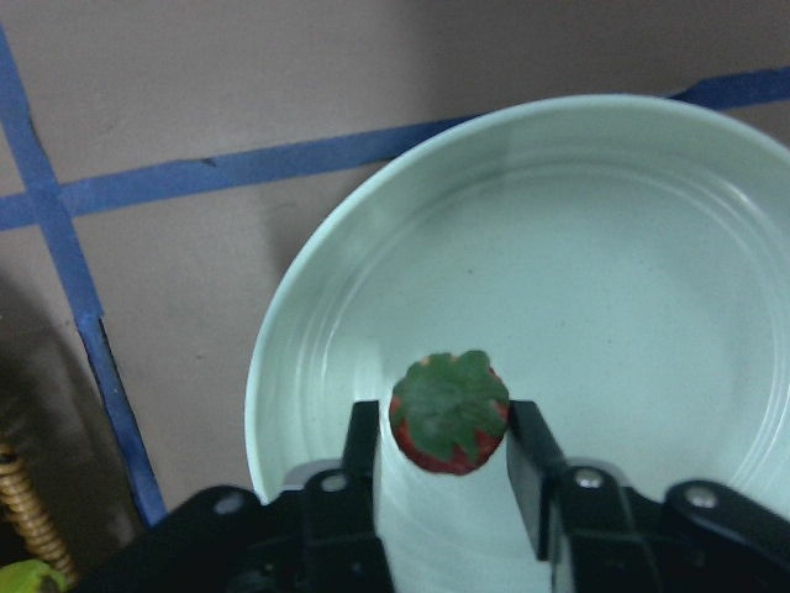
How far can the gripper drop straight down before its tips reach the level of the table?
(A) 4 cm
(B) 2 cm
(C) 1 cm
(A)
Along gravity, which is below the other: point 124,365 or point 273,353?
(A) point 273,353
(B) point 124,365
(B)
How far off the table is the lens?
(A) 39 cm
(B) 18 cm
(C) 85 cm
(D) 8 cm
(B)
